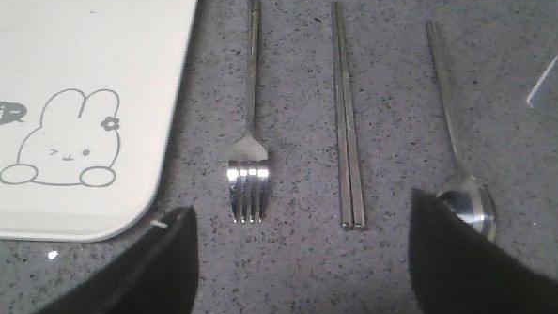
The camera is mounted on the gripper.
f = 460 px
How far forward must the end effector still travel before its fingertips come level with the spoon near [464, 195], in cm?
~14.8 cm.
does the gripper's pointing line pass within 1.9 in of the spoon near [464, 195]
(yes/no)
No.
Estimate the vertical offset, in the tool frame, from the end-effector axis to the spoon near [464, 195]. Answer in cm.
7.5 cm down.
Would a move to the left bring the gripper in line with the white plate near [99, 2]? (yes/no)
Yes.
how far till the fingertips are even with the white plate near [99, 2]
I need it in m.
~0.266 m.
